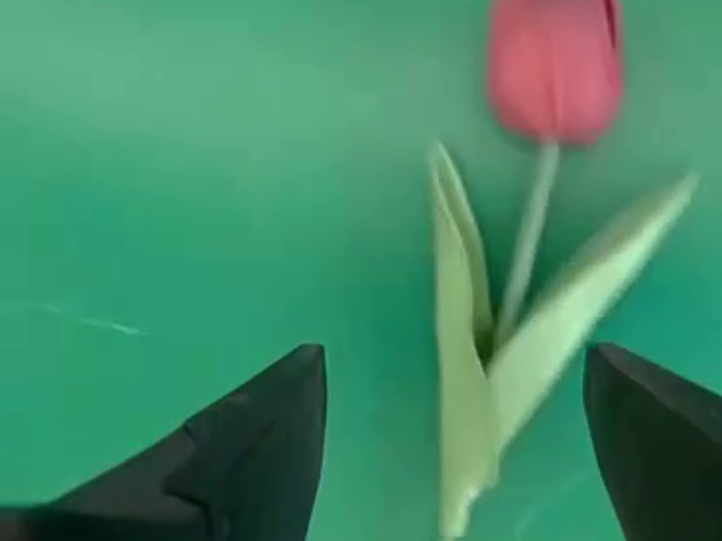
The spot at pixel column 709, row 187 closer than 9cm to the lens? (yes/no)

no

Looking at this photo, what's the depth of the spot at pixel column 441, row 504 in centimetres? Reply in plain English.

The estimated depth of the spot at pixel column 441, row 504 from the camera is 18.7cm.

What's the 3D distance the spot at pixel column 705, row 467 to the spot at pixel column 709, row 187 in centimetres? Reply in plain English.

The distance from the spot at pixel column 705, row 467 to the spot at pixel column 709, row 187 is 11.7cm.

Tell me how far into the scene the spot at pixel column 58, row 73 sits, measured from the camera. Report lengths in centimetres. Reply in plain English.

Relative to the camera, the spot at pixel column 58, row 73 sits at a depth of 21.0cm.

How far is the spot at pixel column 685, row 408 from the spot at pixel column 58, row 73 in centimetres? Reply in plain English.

The Euclidean distance from the spot at pixel column 685, row 408 to the spot at pixel column 58, row 73 measures 20.7cm.

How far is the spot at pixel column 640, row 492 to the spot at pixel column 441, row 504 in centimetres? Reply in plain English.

A straight line from the spot at pixel column 640, row 492 to the spot at pixel column 441, row 504 would be 10.5cm long.

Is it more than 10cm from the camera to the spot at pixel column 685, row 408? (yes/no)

no

